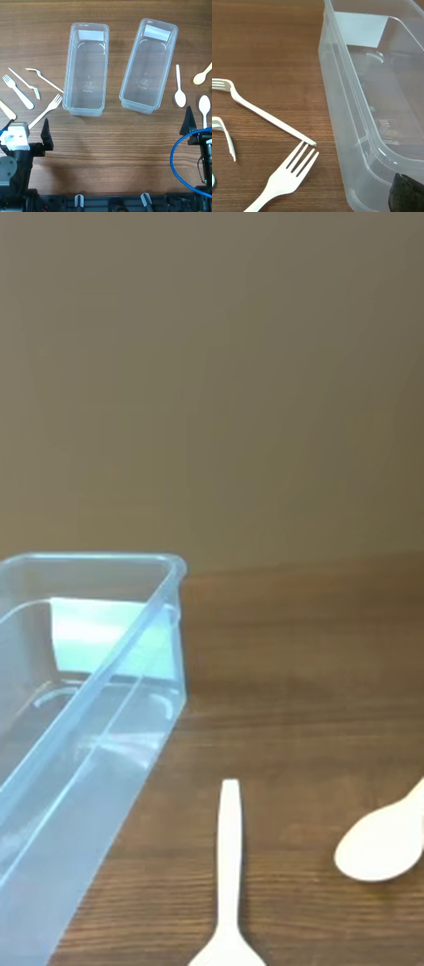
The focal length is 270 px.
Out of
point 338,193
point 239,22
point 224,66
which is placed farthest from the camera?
point 239,22

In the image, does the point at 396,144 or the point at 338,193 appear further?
the point at 396,144

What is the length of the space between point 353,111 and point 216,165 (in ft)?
0.477

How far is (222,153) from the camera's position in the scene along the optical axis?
0.277m

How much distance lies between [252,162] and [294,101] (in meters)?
0.111

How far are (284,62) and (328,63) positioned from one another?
0.289 feet

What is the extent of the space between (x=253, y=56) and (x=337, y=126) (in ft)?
0.634

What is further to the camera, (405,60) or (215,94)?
(405,60)

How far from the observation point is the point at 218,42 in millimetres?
432

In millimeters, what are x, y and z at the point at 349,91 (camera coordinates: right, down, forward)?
(27, -13, 253)

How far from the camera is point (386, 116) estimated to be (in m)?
0.376

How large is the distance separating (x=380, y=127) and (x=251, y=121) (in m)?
0.159

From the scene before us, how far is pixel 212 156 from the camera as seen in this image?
0.895 ft

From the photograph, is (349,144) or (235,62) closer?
(349,144)

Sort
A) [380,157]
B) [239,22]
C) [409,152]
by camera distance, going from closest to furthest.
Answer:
[380,157] < [409,152] < [239,22]

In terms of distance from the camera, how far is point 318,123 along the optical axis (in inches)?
13.42

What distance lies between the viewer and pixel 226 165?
0.882 ft

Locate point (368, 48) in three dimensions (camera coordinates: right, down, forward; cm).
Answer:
(8.4, -9.8, 48.5)

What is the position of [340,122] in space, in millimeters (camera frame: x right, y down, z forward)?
(22, 17, 300)

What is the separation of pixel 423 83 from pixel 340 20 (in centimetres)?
15.5

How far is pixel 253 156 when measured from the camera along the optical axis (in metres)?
0.285

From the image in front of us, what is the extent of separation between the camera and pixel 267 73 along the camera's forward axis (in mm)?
395

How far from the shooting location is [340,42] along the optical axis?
30.3cm
